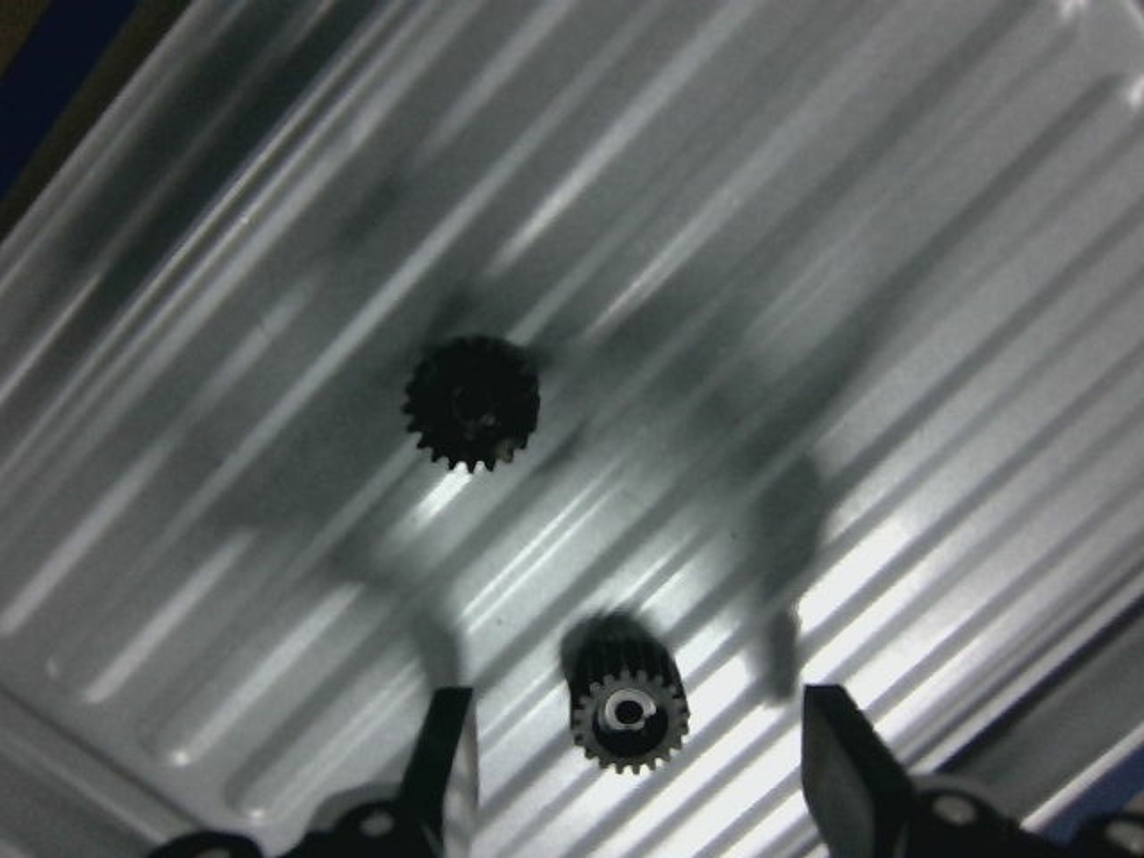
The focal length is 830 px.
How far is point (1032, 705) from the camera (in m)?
0.164
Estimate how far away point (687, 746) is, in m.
0.162
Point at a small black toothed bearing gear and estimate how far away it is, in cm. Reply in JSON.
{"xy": [474, 388], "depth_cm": 13.2}
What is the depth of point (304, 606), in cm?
15.0
